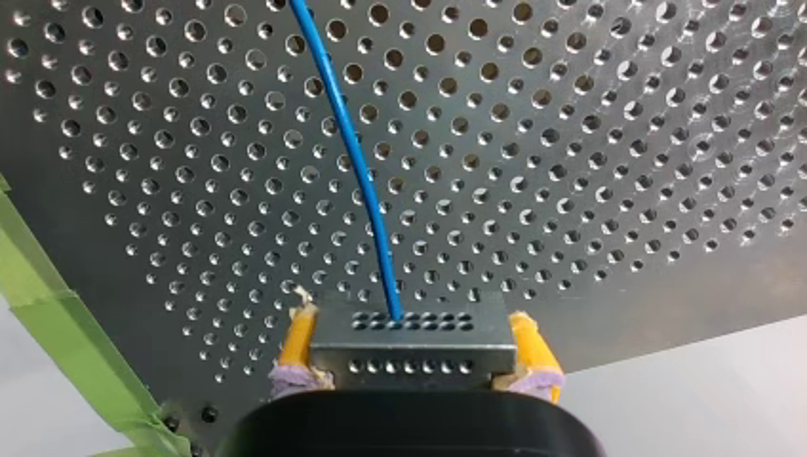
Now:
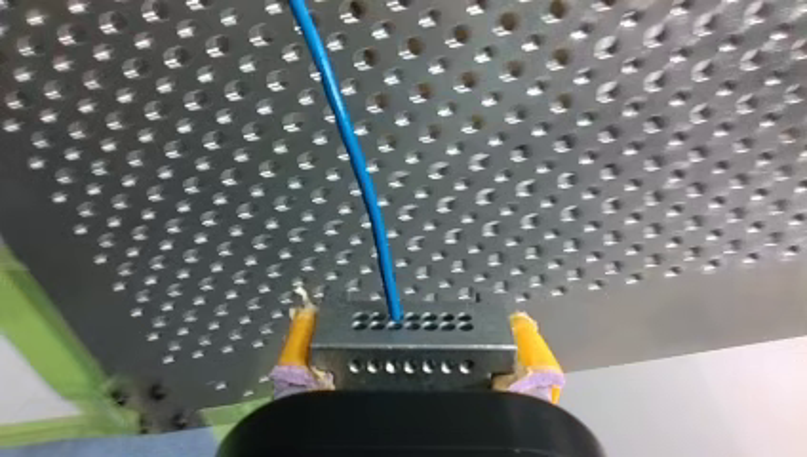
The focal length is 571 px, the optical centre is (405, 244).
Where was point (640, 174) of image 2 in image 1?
[628, 164]
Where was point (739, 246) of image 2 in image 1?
[734, 225]
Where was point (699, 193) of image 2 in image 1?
[688, 175]
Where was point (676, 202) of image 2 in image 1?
[666, 188]
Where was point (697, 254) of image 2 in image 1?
[694, 236]
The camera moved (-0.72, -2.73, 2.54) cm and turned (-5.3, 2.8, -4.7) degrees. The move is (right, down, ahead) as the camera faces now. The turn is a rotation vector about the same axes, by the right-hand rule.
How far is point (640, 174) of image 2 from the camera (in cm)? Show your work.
In image 1: (628, 164)
Lens distortion: small
With the camera's turn undone = (628, 164) rotated by (5.3, -2.8, 4.7) degrees = (608, 129)
Disparity in y = 129 - 174 = -45 px
Pixels from centre = 129 - 244 = -115 px
Depth = (focal length * move down - pixels from centre * move ahead) / disparity = (571 * (-2.73) - (-115) * 2.54) / (-45) = (-1558.83 - (-292.1)) / (-45) = -1266.73 / (-45) = 28.1 cm
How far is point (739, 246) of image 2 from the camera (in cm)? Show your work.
In image 1: (734, 225)
Lens distortion: small
With the camera's turn undone = (734, 225) rotated by (5.3, -2.8, 4.7) degrees = (702, 198)
Disparity in y = 198 - 246 = -48 px
Pixels from centre = 198 - 244 = -46 px
Depth = (focal length * move down - pixels from centre * move ahead) / disparity = (571 * (-2.73) - (-46) * 2.54) / (-48) = (-1558.83 - (-116.84)) / (-48) = -1441.99 / (-48) = 30.0 cm
